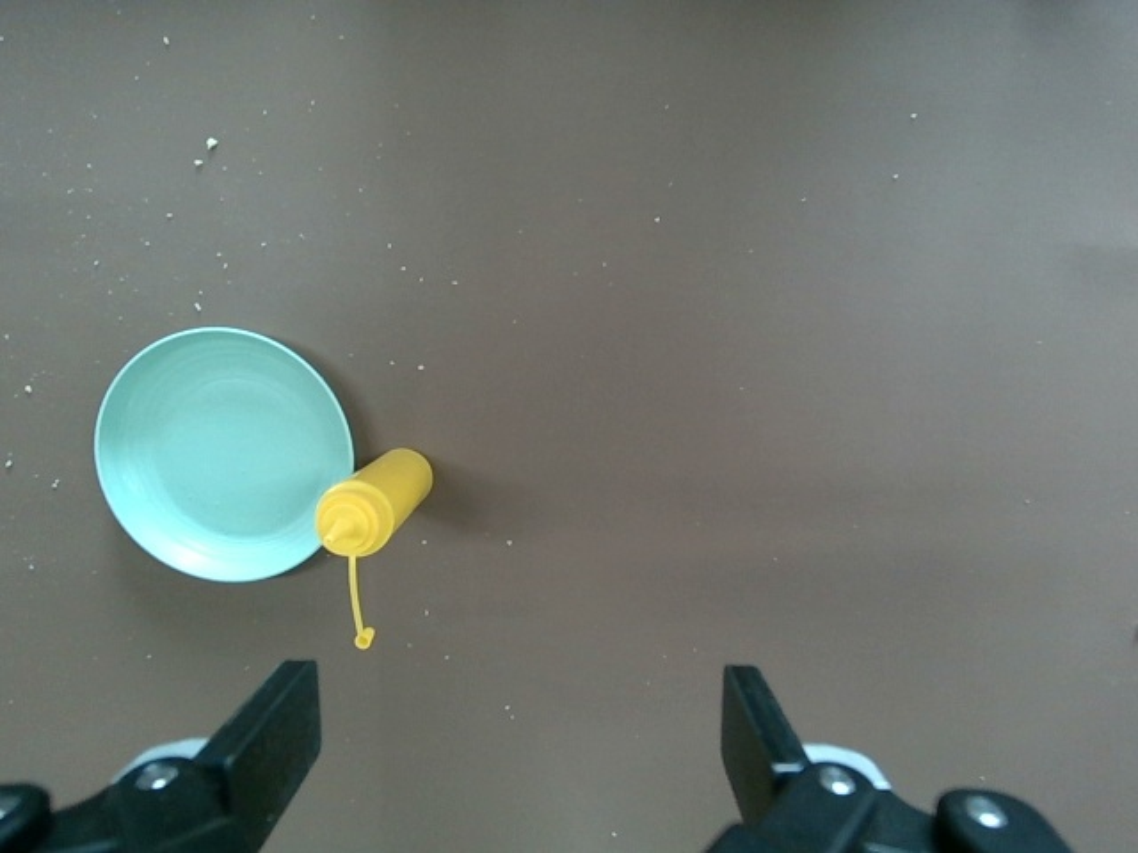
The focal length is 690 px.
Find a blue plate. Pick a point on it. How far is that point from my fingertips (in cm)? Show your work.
Where the fingertips would meet: at (528, 680), depth ≈ 16.4 cm
Blue plate: at (223, 439), depth ≈ 54.4 cm
Ahead = object depth − fingertip depth = 54.4 − 16.4 = 38.0 cm
Right of the fingertips ≈ -26.7 cm
Down from the fingertips ≈ -5.2 cm
Distance = √(ahead² + right² + down²) = √(38.0² + (-26.7)² + (-5.2)²) = 46.7 cm
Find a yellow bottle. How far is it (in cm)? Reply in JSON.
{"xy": [365, 507], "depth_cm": 40.6}
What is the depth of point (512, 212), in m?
0.525
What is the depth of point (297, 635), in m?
0.573
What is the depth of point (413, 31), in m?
0.507
